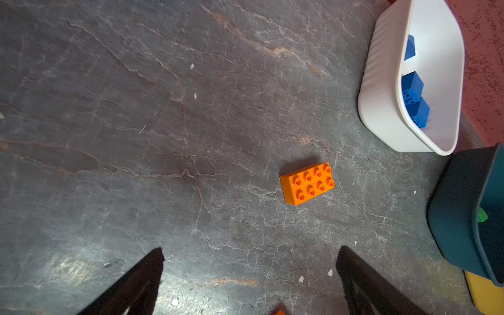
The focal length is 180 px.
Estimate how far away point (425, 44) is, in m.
0.34
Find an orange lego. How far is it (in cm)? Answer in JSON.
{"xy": [307, 183], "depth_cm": 20.7}
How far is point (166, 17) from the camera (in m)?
0.18
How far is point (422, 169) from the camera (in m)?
0.35
